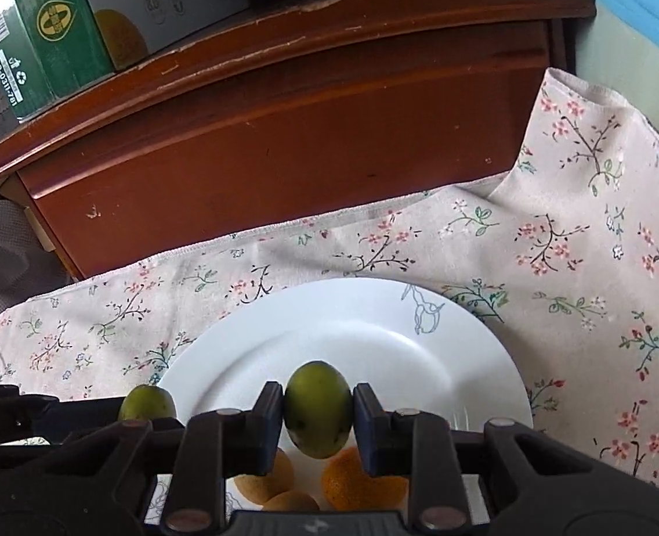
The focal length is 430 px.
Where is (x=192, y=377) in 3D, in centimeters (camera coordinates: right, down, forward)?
(-8.2, 6.5, 24.2)

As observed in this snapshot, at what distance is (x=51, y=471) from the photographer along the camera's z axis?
0.060 metres

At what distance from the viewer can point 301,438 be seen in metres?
0.131

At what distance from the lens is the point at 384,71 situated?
0.847 ft

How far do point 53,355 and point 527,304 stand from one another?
1.201 ft

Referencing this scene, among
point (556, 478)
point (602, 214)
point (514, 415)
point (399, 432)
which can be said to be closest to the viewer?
point (556, 478)

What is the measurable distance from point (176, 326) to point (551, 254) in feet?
0.864

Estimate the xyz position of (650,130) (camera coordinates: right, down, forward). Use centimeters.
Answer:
(17.2, -7.6, 17.6)

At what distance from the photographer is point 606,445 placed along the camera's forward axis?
0.160m

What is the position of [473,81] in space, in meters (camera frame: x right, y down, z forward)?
(0.097, -0.126, 0.260)

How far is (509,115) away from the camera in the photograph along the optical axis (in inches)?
10.82

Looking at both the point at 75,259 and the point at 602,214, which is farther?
the point at 75,259

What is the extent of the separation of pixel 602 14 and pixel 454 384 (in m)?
0.246

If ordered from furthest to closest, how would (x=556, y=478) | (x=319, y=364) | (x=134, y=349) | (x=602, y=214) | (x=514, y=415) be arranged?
(x=134, y=349) → (x=602, y=214) → (x=514, y=415) → (x=319, y=364) → (x=556, y=478)

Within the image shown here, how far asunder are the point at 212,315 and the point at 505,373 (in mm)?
199

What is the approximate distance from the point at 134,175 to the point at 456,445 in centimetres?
30.6

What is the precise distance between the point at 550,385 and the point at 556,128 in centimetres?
15.1

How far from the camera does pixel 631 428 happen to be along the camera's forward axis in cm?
16.0

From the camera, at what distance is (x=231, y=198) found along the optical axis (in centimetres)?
32.5

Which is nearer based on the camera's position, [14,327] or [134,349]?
[134,349]

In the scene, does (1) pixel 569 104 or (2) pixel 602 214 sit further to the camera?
(2) pixel 602 214

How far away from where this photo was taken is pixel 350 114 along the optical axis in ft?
0.916

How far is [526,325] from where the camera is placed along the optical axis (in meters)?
0.217
